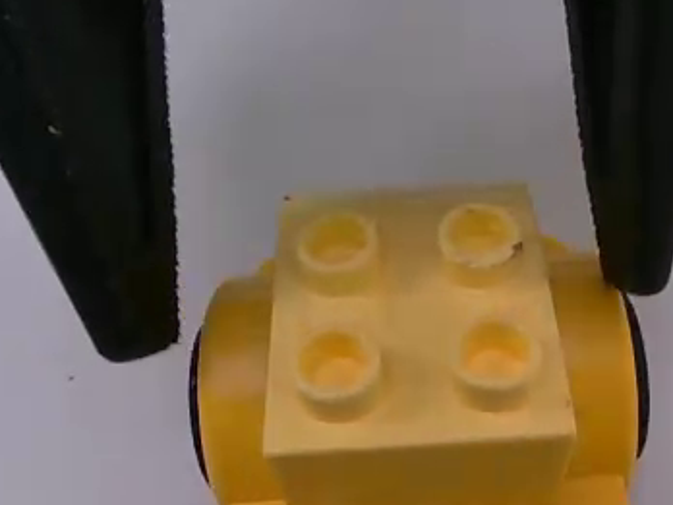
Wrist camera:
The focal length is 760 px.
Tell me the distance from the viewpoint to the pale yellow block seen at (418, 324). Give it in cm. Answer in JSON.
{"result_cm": 8.4}
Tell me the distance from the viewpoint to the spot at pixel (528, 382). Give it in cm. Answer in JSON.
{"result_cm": 7.6}
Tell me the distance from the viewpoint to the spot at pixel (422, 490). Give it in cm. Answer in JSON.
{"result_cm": 8.1}
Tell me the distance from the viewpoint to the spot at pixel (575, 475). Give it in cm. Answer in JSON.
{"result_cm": 9.0}
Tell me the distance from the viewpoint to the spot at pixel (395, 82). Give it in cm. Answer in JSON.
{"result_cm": 17.6}
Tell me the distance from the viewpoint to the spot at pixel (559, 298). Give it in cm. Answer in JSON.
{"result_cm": 9.5}
